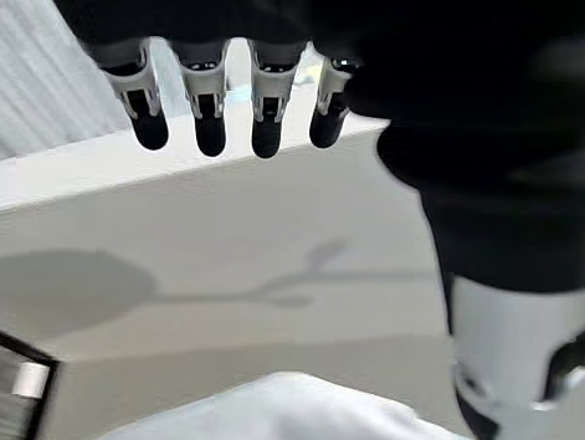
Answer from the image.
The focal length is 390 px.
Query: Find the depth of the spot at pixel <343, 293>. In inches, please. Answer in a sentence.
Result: The spot at pixel <343, 293> is at a depth of 22.4 in.
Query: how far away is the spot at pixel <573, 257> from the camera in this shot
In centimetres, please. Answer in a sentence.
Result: The spot at pixel <573, 257> appears at a camera distance of 7.7 cm.
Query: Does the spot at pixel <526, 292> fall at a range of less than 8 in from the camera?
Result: yes
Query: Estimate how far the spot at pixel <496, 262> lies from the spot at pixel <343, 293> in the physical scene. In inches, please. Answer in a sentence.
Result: As the crow flies, the spot at pixel <343, 293> to the spot at pixel <496, 262> is 19.7 in.
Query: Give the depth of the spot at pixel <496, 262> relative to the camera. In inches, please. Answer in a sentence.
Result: From where the picture was taken, the spot at pixel <496, 262> is about 3.2 in away.
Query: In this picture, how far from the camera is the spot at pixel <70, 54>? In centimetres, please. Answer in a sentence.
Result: The distance between the lens and the spot at pixel <70, 54> is 91.6 cm.
